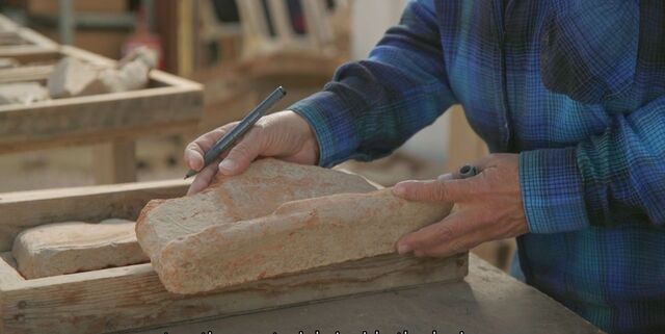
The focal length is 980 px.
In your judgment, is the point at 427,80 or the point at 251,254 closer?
the point at 251,254

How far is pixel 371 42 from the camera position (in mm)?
5559

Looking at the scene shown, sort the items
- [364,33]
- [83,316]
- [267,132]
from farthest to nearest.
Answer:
[364,33]
[267,132]
[83,316]

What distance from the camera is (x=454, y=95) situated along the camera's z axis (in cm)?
232

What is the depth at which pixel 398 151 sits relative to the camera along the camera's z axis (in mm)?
5320

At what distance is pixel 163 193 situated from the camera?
213 cm

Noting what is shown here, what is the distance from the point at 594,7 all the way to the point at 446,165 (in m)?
2.87

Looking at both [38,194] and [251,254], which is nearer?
[251,254]

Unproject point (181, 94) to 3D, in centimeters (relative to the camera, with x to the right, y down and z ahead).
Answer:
(-44, -21, 284)

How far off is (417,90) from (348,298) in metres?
0.59

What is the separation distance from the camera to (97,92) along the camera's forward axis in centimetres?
291

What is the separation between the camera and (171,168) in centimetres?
638

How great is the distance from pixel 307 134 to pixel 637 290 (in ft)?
2.53

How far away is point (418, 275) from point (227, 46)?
6.03 meters

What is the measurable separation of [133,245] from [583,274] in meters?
0.94

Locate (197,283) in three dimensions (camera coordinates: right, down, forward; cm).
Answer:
(-23, 20, 169)

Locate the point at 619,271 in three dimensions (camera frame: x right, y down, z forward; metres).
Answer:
(0.60, 0.22, 2.04)

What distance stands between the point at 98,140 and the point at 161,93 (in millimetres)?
227

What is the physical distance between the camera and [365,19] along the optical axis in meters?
5.59

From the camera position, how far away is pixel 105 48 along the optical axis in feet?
23.8

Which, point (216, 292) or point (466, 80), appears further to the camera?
point (466, 80)

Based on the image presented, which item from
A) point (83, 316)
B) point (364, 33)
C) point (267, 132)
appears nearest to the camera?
point (83, 316)

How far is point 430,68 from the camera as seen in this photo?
232cm
